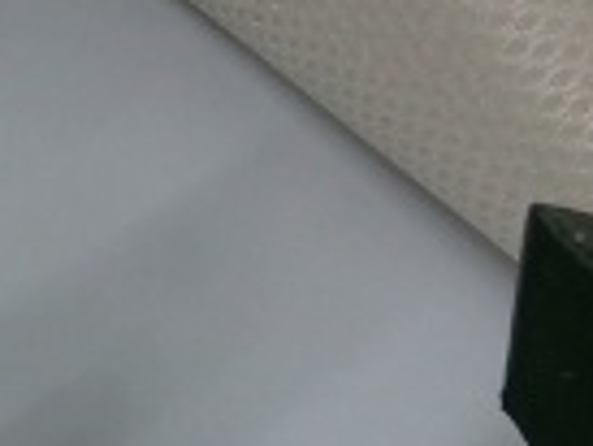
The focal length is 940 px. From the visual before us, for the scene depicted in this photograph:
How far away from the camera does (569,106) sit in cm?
17.3

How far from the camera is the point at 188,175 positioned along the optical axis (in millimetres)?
176

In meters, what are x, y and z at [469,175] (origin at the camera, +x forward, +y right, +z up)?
(0.184, 0.031, 0.009)

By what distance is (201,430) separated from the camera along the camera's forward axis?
0.15m

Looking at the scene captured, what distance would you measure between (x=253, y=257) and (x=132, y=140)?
0.03 m

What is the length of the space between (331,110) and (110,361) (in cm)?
7.0

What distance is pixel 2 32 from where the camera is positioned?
17.8cm

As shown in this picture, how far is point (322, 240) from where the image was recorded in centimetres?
17.9

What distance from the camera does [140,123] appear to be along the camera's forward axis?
17.9cm

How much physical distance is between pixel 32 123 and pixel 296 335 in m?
0.06

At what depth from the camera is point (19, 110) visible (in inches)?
6.74

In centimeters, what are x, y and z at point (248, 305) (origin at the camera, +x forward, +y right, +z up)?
(16.8, -0.9, -1.5)

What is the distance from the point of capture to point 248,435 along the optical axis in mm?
157

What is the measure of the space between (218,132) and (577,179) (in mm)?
65

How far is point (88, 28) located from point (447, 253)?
83 millimetres

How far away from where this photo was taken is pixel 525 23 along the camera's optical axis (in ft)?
0.56

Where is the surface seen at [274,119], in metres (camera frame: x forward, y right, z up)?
(0.189, -0.005, 0.021)
